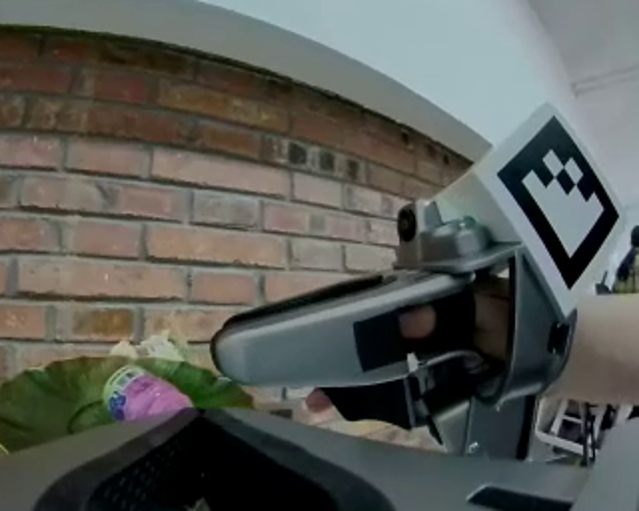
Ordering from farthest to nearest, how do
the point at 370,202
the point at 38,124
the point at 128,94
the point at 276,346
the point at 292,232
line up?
the point at 370,202
the point at 292,232
the point at 128,94
the point at 38,124
the point at 276,346

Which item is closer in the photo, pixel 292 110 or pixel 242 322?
pixel 242 322

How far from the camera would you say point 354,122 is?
628mm

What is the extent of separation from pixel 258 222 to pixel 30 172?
13.57 inches

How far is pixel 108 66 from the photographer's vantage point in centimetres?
32.5

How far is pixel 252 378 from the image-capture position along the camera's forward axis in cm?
11.3

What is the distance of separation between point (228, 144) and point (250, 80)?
133mm

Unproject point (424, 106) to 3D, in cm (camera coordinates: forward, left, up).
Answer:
(57.5, -21.1, 27.5)

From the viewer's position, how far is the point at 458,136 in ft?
2.327

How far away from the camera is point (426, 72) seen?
55.1 centimetres

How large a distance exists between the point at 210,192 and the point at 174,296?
0.542ft

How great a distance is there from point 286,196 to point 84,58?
0.388 m

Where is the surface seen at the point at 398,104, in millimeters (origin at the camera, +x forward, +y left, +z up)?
(573, -161, 279)

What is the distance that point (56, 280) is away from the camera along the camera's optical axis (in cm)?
27.9

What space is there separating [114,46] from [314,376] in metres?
0.511

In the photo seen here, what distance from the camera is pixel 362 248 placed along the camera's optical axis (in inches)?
24.61

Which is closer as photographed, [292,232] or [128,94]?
[128,94]

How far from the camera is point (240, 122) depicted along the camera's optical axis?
1.512 ft

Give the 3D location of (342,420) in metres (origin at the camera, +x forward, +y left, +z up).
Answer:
(0.586, -0.062, -0.325)

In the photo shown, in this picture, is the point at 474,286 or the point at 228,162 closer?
the point at 474,286

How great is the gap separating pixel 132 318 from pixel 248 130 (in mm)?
348

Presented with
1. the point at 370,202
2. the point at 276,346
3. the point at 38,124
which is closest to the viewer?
the point at 276,346

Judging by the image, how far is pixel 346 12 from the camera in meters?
0.424
